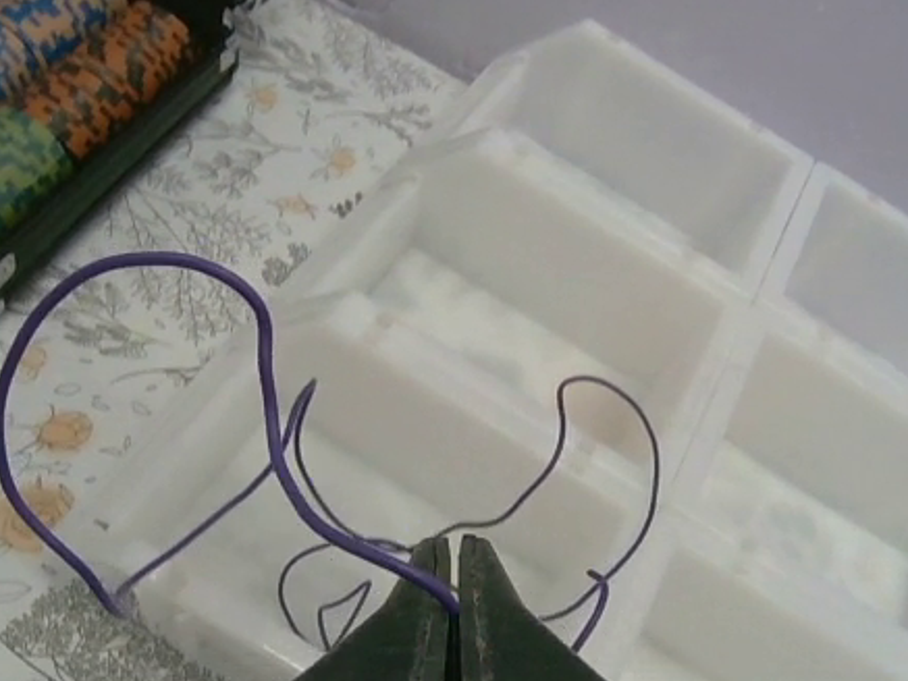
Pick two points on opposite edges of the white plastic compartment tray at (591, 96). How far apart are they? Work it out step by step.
True span ≈ 18.4 cm
Opposite edges: (485, 72), (790, 212)
Span in the image = √((790 − 485)² + (212 − 72)²) = 336 px
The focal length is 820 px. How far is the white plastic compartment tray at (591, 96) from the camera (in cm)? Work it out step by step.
Distance = focal length × true span / span in the image = 820 × 18.4 / 336 = 44.9 cm
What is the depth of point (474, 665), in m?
0.087
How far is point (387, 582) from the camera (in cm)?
33.9
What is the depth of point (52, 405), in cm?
33.8
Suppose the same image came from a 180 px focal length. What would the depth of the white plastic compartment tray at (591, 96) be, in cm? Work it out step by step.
Distance = focal length × true span / span in the image = 180 × 18.4 / 336 = 9.9 cm
